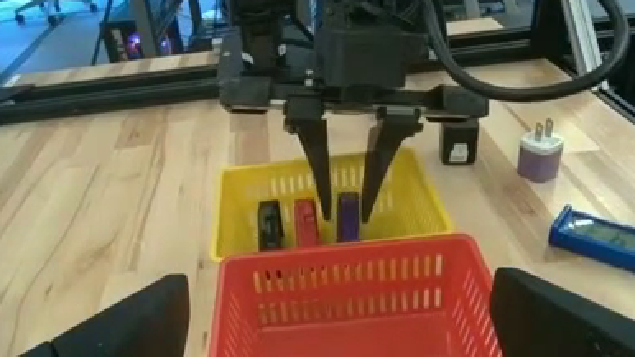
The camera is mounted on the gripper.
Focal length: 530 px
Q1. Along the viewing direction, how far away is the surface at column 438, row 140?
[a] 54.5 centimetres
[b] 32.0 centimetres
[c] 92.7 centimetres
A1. [a] 54.5 centimetres

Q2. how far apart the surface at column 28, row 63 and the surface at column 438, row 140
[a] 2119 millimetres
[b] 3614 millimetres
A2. [b] 3614 millimetres

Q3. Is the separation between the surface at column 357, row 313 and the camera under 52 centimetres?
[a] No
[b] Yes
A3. [b] Yes

